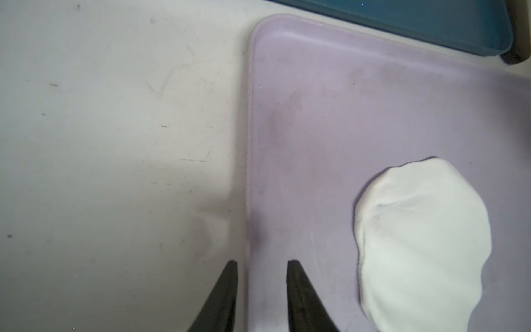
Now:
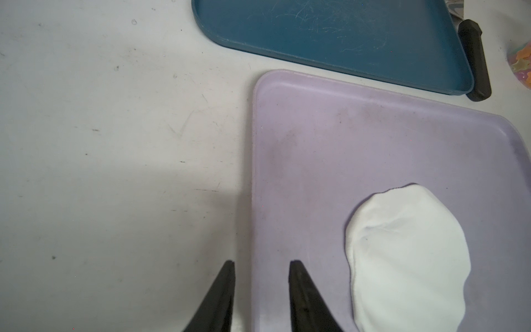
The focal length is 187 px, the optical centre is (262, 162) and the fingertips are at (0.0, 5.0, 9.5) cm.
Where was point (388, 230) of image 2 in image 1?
[403, 208]
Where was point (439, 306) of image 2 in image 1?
[454, 291]
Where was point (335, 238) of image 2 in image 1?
[342, 216]
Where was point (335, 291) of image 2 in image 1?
[341, 274]
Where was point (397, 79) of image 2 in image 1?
[423, 33]
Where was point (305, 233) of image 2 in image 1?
[308, 210]
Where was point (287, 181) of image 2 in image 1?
[289, 151]
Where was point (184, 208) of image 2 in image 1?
[167, 181]
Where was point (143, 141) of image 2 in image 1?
[115, 100]
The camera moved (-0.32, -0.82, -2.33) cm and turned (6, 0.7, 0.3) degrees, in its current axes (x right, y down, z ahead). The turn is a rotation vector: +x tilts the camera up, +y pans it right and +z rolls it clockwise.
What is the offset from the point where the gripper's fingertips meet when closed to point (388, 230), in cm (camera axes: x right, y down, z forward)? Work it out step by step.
Match in image 1: (403, 208)
Lens distortion: small
Corrected for the turn = (403, 208) rotated by (-6, -0.7, -0.3) degrees = (404, 228)
Disparity in x = 404 - 388 = 16 px
Pixels from centre = 404 - 262 = 142 px
Depth = (focal length * move right - pixels from centre * move ahead) / disparity = (187 * (-0.32) - 142 * (-2.33)) / 16 = (-59.84 - (-330.86)) / 16 = 271.02 / 16 = 16.9 cm
Right of the camera ~ 11.5 cm
Down from the camera ~ 5.8 cm
From the fingertips = (right, down, depth) - fingertips = (11.5, 5.8, 16.9) - (0.0, 5.0, 9.5) = (11.5, 0.8, 7.4) cm
Between the fingers? no
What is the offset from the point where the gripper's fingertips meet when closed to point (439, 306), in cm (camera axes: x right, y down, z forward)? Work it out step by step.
Match in image 1: (454, 291)
Lens distortion: small
Corrected for the turn = (454, 291) rotated by (-6, -0.7, -0.3) degrees = (466, 319)
Disparity in x = 466 - 439 = 27 px
Pixels from centre = 466 - 262 = 204 px
Depth = (focal length * move right - pixels from centre * move ahead) / disparity = (187 * (-0.32) - 204 * (-2.33)) / 27 = (-59.84 - (-475.32)) / 27 = 415.48 / 27 = 15.4 cm
Right of the camera ~ 14.7 cm
Down from the camera ~ 11.2 cm
From the fingertips = (right, down, depth) - fingertips = (14.7, 11.2, 15.4) - (0.0, 5.0, 9.5) = (14.7, 6.2, 5.9) cm
Between the fingers? no
